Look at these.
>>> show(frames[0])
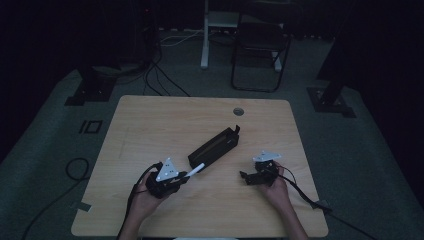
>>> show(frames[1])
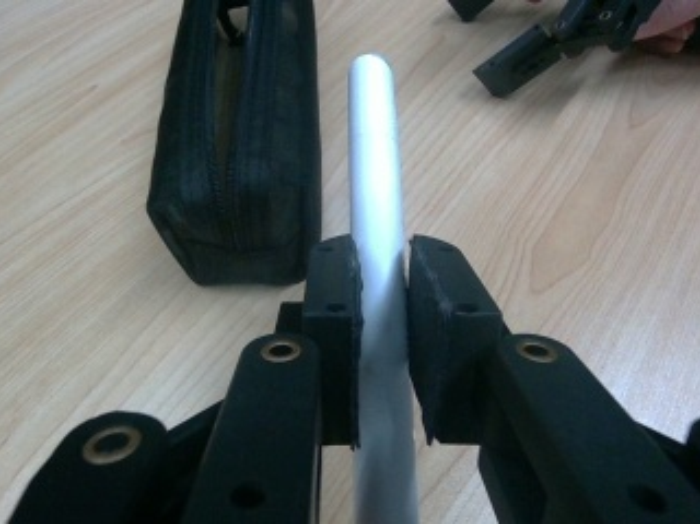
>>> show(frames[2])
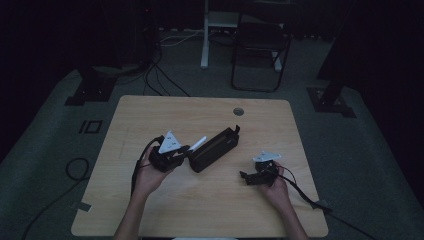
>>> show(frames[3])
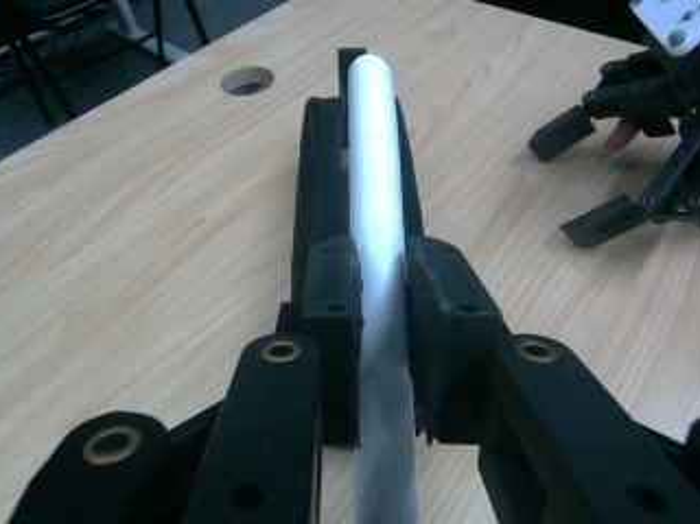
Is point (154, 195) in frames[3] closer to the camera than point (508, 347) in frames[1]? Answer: No
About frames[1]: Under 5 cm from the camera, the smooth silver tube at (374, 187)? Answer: No
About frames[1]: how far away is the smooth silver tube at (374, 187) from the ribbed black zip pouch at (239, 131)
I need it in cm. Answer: 7.9
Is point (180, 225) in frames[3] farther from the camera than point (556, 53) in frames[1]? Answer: Yes
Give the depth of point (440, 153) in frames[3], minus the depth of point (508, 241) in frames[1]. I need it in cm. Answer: 13.8
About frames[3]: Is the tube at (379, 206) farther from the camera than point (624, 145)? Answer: No
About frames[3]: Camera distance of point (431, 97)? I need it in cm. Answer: 40.5
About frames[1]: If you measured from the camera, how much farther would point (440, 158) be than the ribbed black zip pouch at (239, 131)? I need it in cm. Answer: 8.3
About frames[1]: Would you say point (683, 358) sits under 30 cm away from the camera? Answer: Yes
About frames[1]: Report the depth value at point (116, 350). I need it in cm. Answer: 19.4
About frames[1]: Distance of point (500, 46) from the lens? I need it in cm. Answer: 30.6
